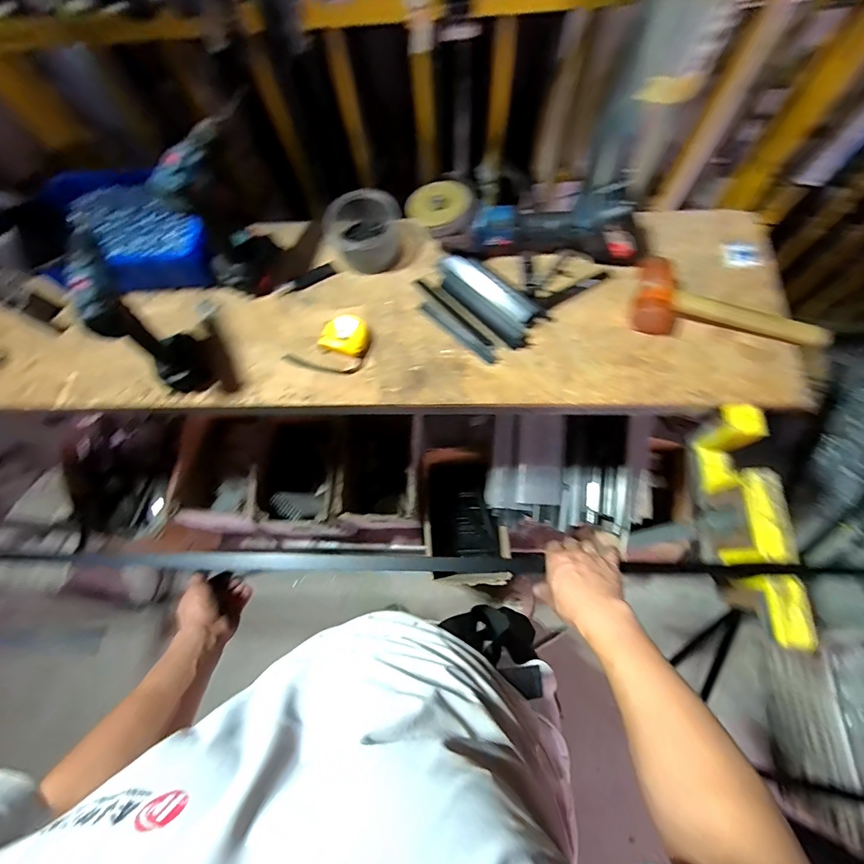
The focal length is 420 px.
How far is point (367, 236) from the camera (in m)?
0.698
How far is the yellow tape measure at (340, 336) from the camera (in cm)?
69.3
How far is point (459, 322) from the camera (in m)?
0.701
